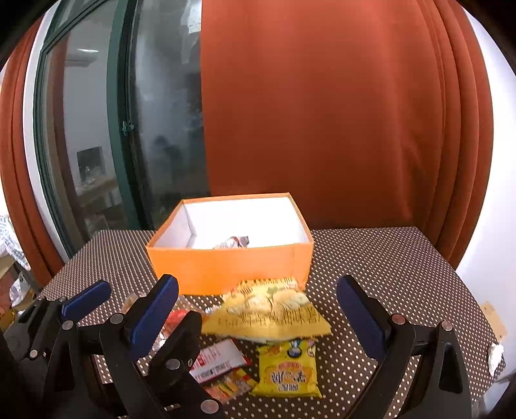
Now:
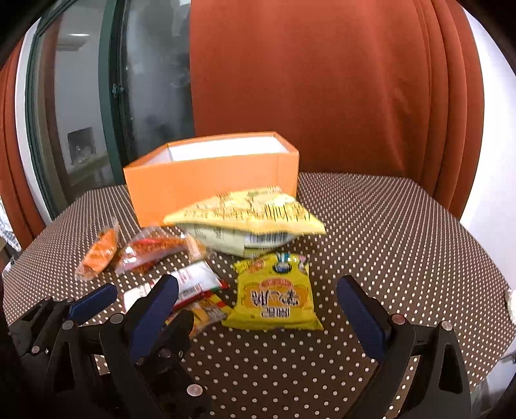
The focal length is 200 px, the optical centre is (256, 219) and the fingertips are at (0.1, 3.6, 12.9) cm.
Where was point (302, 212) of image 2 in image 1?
[313, 314]
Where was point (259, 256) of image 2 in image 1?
[276, 343]
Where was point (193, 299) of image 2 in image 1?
[224, 373]
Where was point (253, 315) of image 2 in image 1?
[272, 389]
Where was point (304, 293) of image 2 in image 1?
[310, 373]
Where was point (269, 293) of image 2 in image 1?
[284, 373]
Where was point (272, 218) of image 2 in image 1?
[289, 322]
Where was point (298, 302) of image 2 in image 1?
[305, 380]
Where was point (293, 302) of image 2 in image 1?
[301, 379]
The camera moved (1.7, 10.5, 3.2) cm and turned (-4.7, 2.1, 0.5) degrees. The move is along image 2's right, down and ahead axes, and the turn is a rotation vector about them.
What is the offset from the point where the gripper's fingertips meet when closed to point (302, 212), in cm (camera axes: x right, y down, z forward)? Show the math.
Same point in image 1: (313, 314)
Lens distortion: too large to triangulate
Estimated depth ≈ 20.0 cm
Right of the camera = (x − centre x) × depth / focal length = (302 − 256) × 20.0 / 200 = 4.6 cm
Down from the camera = (y − centre y) × depth / focal length = (212 − 219) × 20.0 / 200 = -0.7 cm
From the fingertips = (right, down, depth) − fingertips = (4.6, -0.7, 20.0) − (0.1, 3.6, 12.9) = (4.5, -4.3, 7.1) cm
Would the fingertips close on that exact spot? no
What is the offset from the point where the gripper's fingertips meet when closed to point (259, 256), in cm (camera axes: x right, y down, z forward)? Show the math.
Same point in image 1: (276, 343)
Lens distortion: too large to triangulate
Estimated depth ≈ 20.8 cm
Right of the camera = (x − centre x) × depth / focal length = (259 − 256) × 20.8 / 200 = 0.3 cm
Down from the camera = (y − centre y) × depth / focal length = (256 − 219) × 20.8 / 200 = 3.8 cm
From the fingertips = (right, down, depth) − fingertips = (0.3, 3.8, 20.8) − (0.1, 3.6, 12.9) = (0.2, 0.2, 7.9) cm
Would the fingertips close on that exact spot? no
